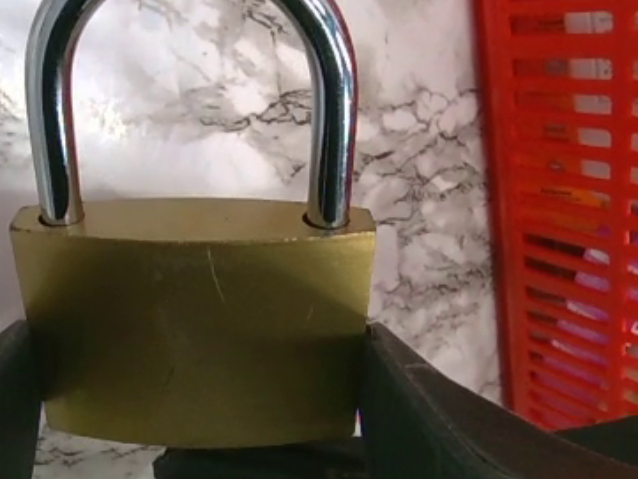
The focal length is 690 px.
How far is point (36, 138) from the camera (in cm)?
11.8
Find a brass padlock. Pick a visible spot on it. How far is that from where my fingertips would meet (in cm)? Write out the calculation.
Where the fingertips would meet: pixel (203, 341), depth ≈ 14.9 cm
Brass padlock: pixel (198, 320), depth ≈ 12.7 cm
Forward = object depth − fingertip depth = 12.7 − 14.9 = -2.2 cm
Right of the fingertips ≈ 0.0 cm
Down from the fingertips ≈ -0.7 cm
Total distance = √(forward² + right² + down²) = √((-2.2)² + 0.0² + (-0.7)²) = 2.3 cm
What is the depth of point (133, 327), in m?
0.13
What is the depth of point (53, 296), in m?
0.13
